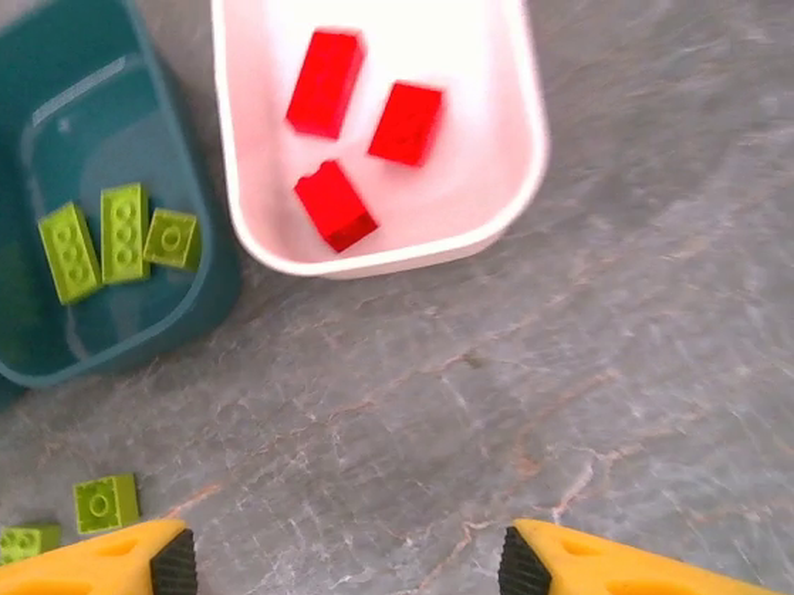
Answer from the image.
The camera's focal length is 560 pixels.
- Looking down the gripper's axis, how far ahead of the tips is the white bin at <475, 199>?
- 25.9 centimetres
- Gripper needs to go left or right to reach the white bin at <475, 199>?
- Right
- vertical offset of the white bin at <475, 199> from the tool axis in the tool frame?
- Up by 0.2 centimetres
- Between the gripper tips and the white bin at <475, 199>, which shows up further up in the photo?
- The white bin at <475, 199>
